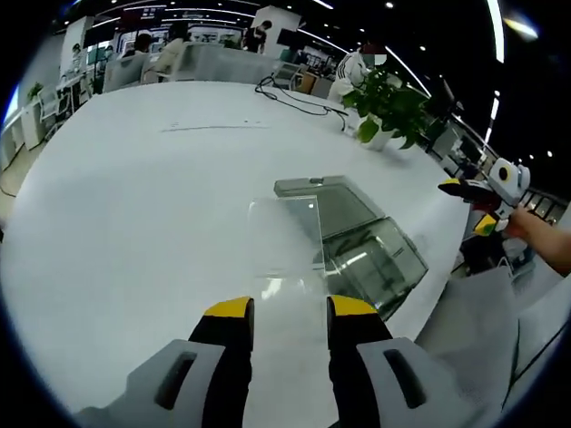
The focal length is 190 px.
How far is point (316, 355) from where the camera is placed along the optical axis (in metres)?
0.158

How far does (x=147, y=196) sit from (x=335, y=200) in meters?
0.291

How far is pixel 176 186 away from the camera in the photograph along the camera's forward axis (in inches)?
9.88

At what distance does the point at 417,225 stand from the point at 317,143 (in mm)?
345

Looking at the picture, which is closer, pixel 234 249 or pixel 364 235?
pixel 234 249

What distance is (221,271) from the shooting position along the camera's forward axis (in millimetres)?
194

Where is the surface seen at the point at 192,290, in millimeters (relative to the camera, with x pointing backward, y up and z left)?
(-168, -78, 95)

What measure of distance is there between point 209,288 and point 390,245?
0.921 ft

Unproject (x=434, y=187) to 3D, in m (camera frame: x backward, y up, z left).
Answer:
(-0.700, 0.127, -0.705)

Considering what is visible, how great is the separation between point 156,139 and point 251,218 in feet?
0.929

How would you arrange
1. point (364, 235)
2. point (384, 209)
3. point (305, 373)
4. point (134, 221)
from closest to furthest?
point (305, 373) → point (134, 221) → point (364, 235) → point (384, 209)

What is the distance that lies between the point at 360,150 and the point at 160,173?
1.953ft

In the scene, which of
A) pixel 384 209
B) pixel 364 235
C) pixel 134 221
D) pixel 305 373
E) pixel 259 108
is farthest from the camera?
pixel 259 108

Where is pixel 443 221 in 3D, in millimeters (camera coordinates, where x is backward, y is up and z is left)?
(-486, -26, -535)

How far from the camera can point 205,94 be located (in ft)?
1.886

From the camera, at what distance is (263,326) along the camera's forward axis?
6.58 inches

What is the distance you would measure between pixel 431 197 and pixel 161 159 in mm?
848

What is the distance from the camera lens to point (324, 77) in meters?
3.749

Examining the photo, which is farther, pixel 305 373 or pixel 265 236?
pixel 265 236

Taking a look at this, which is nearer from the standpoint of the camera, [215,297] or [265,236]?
[215,297]

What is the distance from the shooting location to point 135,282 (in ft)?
0.480

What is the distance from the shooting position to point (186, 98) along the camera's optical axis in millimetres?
510

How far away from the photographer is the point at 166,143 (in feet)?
1.023
